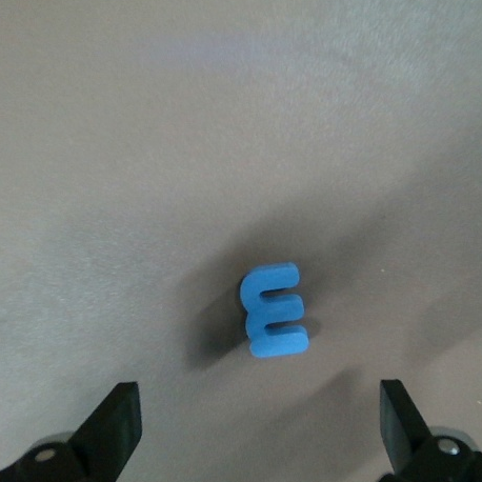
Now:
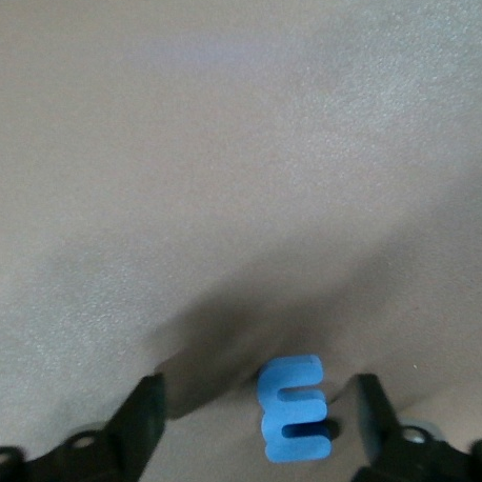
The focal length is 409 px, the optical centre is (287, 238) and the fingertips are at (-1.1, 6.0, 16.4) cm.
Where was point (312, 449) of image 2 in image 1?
[291, 345]
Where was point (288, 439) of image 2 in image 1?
[270, 336]
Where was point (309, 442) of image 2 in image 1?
[289, 339]
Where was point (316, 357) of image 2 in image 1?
[293, 264]
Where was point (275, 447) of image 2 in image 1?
[258, 344]
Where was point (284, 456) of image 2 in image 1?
[267, 351]
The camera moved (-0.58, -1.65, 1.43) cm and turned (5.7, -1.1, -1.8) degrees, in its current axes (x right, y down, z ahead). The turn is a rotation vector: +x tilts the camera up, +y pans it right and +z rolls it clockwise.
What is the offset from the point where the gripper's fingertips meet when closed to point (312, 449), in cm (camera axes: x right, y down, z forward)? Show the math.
In image 1: (291, 345)
Lens distortion: small
Without the rotation = (291, 345) rotated by (-5.7, 1.1, 1.8) degrees = (295, 390)
Shift in y = 390 − 449 = -59 px
Pixels from centre = 390 − 238 = 152 px
Depth = (focal length × move down − pixels from centre × move ahead) ÷ shift = (409 × (-1.65) − 152 × 1.43) ÷ (-59) = (-674.85 − 217.36) ÷ (-59) = -892.21 ÷ (-59) = 15.1 cm
Right of the camera = (x − centre x) × depth ÷ focal length = (312 − 287) × 15.1 ÷ 409 = 0.9 cm
Down from the camera = (y − centre y) × depth ÷ focal length = (449 − 238) × 15.1 ÷ 409 = 7.8 cm
From the fingertips = (right, down, depth) − fingertips = (0.9, 7.8, 15.1) − (-1.1, 6.0, 16.4) = (2.0, 1.8, -1.3) cm
Between the fingers? maybe
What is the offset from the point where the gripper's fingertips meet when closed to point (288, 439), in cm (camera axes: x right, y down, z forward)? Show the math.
In image 1: (270, 336)
Lens distortion: small
Without the rotation = (270, 336) rotated by (-5.7, 1.1, 1.8) degrees = (274, 380)
Shift in y = 380 − 439 = -59 px
Pixels from centre = 380 − 238 = 142 px
Depth = (focal length × move down − pixels from centre × move ahead) ÷ shift = (409 × (-1.65) − 142 × 1.43) ÷ (-59) = (-674.85 − 203.06) ÷ (-59) = -877.91 ÷ (-59) = 14.9 cm
Right of the camera = (x − centre x) × depth ÷ focal length = (288 − 287) × 14.9 ÷ 409 = 0.0 cm
Down from the camera = (y − centre y) × depth ÷ focal length = (439 − 238) × 14.9 ÷ 409 = 7.3 cm
From the fingertips = (right, down, depth) − fingertips = (0.0, 7.3, 14.9) − (-1.1, 6.0, 16.4) = (1.1, 1.3, -1.5) cm
Between the fingers? maybe
